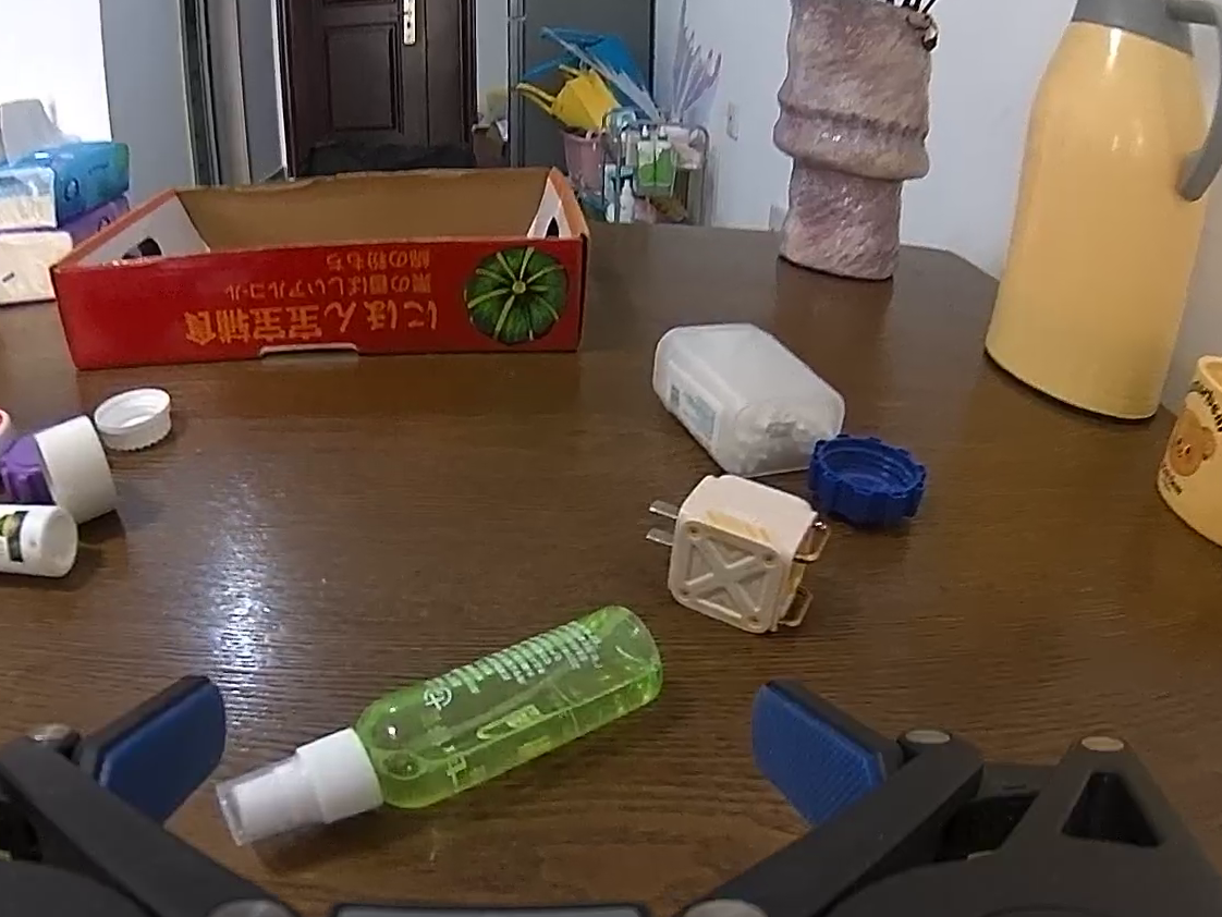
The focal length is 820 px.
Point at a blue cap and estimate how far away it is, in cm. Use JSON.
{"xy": [868, 476], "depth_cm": 34.2}
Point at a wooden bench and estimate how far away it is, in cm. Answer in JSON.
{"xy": [381, 492], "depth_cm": 35.2}
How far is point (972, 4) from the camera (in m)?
0.728
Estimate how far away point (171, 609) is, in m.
0.286
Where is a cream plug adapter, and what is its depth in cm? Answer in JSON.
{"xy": [741, 569], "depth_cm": 26.2}
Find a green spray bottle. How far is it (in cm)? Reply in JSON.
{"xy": [490, 716], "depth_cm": 21.0}
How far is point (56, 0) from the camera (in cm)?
218.4
